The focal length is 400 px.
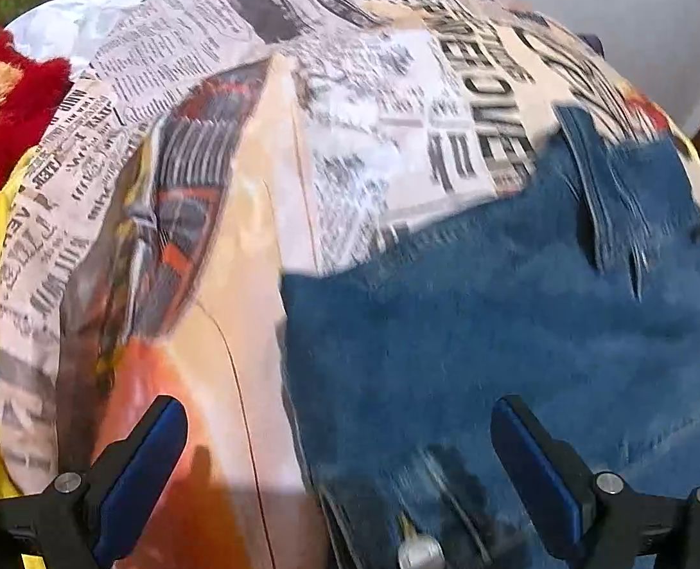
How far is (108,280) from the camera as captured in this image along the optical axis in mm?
198

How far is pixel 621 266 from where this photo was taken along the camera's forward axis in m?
0.219

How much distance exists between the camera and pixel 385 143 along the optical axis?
10.49 inches

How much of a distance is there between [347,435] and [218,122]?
0.738ft

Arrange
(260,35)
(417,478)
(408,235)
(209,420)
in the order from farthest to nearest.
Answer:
(260,35) → (408,235) → (209,420) → (417,478)

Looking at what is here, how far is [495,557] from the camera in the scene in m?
0.120

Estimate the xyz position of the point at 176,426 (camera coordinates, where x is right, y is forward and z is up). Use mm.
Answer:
(-50, 101, -41)

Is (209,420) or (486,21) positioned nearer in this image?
(209,420)

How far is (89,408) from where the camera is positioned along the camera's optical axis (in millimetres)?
176

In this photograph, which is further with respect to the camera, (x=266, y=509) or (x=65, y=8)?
(x=65, y=8)

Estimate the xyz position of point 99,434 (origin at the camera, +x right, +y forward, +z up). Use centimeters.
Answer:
(-12.6, 16.0, -7.5)

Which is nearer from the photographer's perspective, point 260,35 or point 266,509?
point 266,509

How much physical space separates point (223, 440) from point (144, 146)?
190mm

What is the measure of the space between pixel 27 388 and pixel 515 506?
24.0 centimetres

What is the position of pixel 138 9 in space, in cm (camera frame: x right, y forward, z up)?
(-24.4, 33.0, 32.4)

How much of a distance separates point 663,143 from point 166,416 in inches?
15.42

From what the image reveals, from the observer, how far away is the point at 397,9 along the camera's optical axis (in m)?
0.393

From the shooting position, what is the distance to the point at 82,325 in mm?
183

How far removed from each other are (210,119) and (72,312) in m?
0.162

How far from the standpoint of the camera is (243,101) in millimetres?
264

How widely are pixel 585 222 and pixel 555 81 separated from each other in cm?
17.1

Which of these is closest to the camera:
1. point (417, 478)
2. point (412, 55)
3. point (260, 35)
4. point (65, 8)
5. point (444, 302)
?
point (417, 478)

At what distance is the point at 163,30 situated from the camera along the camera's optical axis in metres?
0.320
